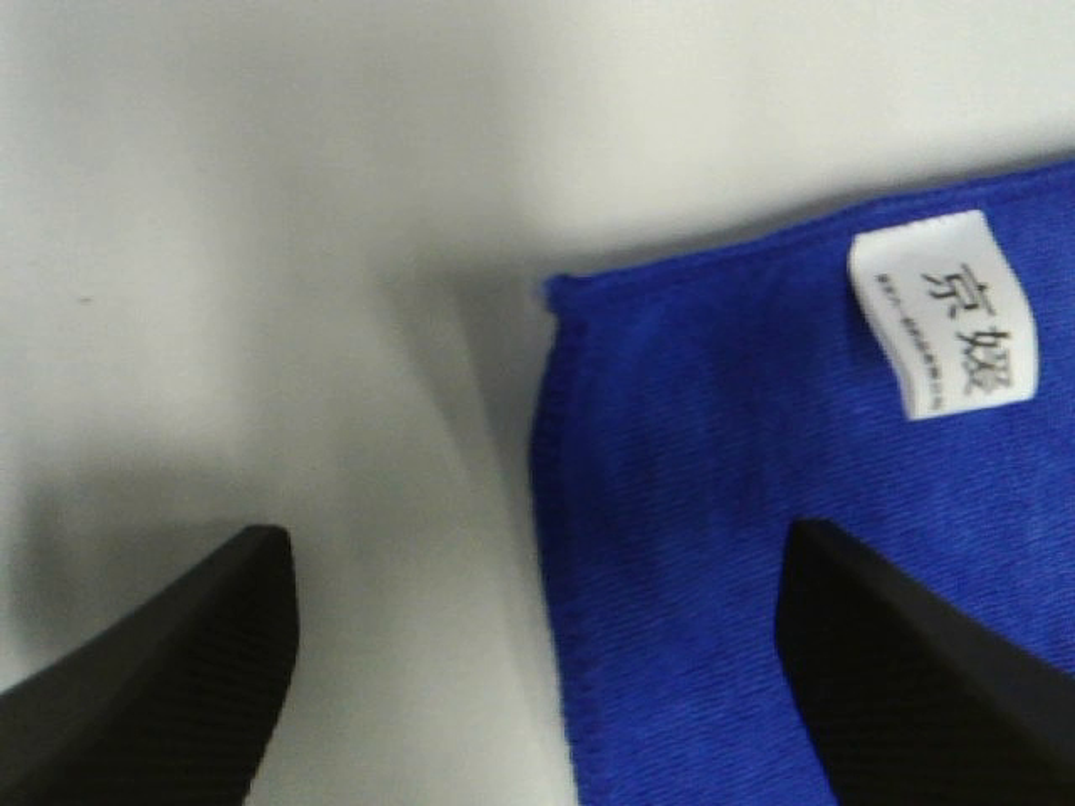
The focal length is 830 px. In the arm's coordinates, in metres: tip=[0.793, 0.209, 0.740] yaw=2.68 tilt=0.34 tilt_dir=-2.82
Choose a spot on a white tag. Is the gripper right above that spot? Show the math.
White tag: at (938, 293)
Spot straight below the gripper: (507, 546)
Gap right in the picture ≈ 0.068 m
Gap up in the picture ≈ 0.043 m
Picture right, in the arm's axes = (cos(yaw), sin(yaw)) = (cos(2.68), sin(2.68)) = (-0.895, 0.445)
Picture up, in the arm's axes = (-sin(yaw), cos(yaw)) = (-0.445, -0.895)
Move = gap right * picture right + gap up * picture up = 0.068 * (-0.895, 0.445) + 0.043 * (-0.445, -0.895) = (-0.080, -0.008) m
Target = tip + move = (0.793, 0.209) + (-0.080, -0.008) = (0.713, 0.201) m
Distance to move = sqrt((-0.080)^2 + (-0.008)^2) = 0.080 m
Lined up (within 0.02 m)? 0.080 >= 0.02, so no
